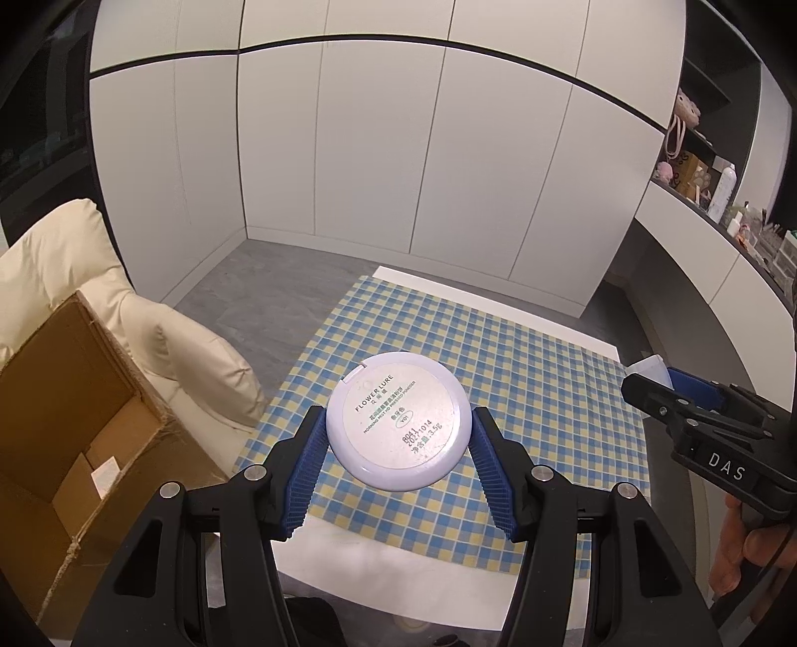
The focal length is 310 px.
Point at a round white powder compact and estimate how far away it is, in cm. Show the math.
Location: (399, 414)
Edge pixels: (343, 466), (455, 377)
Apparent span = √((455 − 343)² + (466 − 377)²) = 143 px
True span ≈ 5.5 cm
Depth = focal length × true span / apparent span = 310 × 5.5 / 143 = 11.9 cm
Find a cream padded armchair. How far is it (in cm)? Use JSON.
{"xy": [203, 378], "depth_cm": 34.0}
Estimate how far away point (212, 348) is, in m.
0.33
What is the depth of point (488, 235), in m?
1.20
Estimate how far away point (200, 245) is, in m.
1.13
